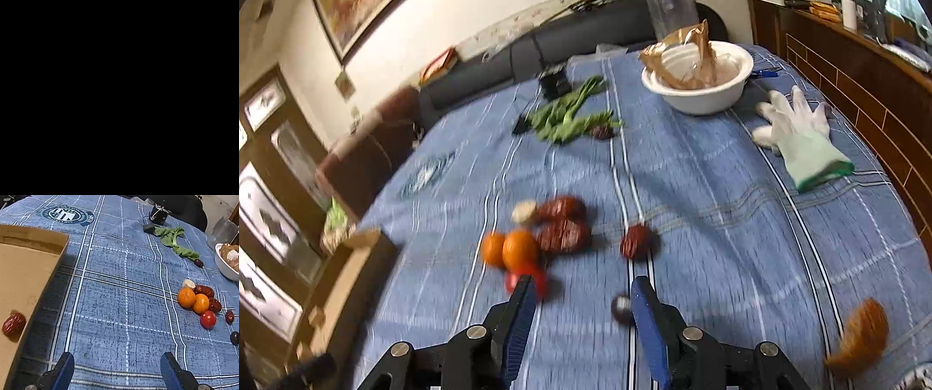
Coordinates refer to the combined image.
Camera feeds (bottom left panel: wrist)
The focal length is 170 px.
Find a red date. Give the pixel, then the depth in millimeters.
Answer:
(14, 323), 143 millimeters

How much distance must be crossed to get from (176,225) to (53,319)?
0.584 m

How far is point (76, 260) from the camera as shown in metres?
0.277

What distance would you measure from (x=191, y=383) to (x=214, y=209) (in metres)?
1.792

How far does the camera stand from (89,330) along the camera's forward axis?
19.5 centimetres

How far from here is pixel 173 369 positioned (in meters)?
0.089

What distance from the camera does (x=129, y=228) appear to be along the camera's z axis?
0.429 meters

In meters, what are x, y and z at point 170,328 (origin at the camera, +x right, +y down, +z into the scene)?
(0.077, 0.053, 0.239)

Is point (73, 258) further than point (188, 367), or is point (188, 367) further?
point (73, 258)

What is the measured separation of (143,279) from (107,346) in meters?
0.150

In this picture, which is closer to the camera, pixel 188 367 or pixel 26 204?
pixel 188 367

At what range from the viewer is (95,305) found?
0.736ft

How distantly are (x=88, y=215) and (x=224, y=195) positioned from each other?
1571 mm

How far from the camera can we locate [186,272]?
0.364 m

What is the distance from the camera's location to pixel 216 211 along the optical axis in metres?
1.344

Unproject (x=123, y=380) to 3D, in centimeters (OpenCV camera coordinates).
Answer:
(0.4, 9.4, 16.4)

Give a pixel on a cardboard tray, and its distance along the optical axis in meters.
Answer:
(31,234), 0.245 meters

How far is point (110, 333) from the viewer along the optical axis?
20.0 centimetres
